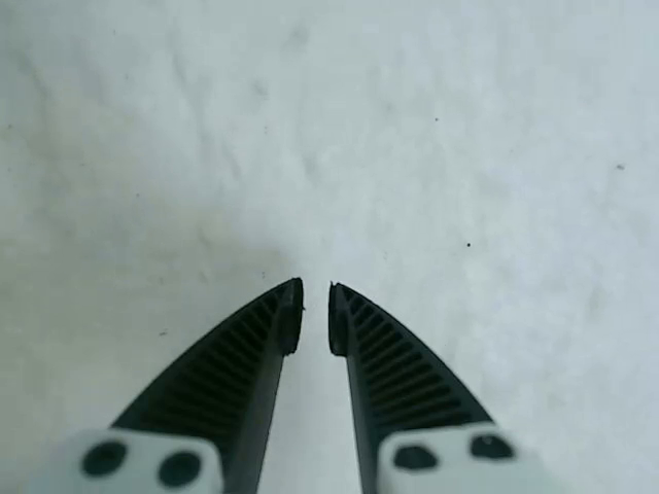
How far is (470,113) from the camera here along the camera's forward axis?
14.6 centimetres

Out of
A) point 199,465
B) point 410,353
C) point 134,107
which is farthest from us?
point 134,107

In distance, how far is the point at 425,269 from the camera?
0.486 ft

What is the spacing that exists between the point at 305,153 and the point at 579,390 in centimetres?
11.8

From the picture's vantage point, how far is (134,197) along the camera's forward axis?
5.63 inches

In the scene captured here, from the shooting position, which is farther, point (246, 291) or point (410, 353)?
point (246, 291)

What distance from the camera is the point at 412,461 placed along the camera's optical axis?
74 millimetres

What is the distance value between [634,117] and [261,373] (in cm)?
13.8

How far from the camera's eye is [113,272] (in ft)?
0.473

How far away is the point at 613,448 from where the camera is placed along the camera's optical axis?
0.155 meters

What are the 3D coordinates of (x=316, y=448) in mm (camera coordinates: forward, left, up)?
(150, 7, -65)

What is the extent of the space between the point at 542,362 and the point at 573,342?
1.2 centimetres

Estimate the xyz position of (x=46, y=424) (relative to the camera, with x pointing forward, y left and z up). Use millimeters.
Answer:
(146, 92, -56)

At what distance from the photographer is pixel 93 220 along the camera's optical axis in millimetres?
143

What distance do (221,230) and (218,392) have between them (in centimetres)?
6.4

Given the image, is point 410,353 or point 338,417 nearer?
point 410,353

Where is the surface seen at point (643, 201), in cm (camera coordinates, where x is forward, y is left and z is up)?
(15.0, -9.8, 1.5)

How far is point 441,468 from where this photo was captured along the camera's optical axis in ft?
0.238

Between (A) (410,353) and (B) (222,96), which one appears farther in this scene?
(B) (222,96)

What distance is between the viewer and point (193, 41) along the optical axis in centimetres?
14.1

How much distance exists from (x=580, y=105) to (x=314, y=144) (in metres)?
0.085

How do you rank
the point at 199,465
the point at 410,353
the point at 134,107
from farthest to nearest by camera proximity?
1. the point at 134,107
2. the point at 410,353
3. the point at 199,465
